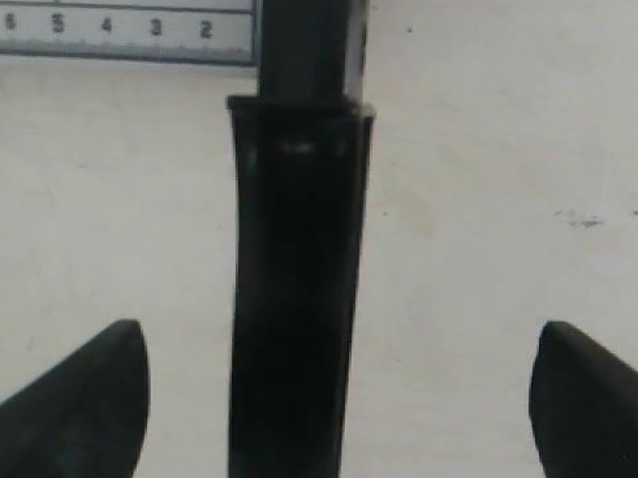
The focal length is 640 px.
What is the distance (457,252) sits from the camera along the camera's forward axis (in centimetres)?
16.9

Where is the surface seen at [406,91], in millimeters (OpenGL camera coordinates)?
(22, 37, -158)

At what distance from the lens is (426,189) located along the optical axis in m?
0.17

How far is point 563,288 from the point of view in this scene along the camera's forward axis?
0.17 metres

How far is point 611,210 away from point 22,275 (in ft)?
0.54

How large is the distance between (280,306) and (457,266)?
0.08m

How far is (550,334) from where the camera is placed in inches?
4.46

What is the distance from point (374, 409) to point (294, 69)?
0.12m

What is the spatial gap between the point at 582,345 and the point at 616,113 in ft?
0.23

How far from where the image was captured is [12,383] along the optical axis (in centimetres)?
20.8

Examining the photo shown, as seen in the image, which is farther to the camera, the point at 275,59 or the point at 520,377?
the point at 520,377

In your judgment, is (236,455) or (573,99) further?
(573,99)

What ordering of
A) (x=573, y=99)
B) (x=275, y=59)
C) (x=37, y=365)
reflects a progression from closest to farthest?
(x=275, y=59)
(x=573, y=99)
(x=37, y=365)

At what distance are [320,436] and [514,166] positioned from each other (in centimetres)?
8.5

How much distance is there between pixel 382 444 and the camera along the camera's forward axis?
0.19 metres

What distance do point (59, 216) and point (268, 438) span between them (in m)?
0.11

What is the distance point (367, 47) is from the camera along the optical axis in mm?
156

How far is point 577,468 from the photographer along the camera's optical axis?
103 mm

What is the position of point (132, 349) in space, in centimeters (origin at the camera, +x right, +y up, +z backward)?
(-3.1, -1.8, -11.0)

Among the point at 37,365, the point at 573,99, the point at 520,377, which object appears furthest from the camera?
the point at 37,365

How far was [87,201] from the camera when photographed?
0.601 ft

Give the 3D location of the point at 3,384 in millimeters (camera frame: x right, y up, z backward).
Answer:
(-97, -44, -208)

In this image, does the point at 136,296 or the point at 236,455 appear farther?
the point at 136,296
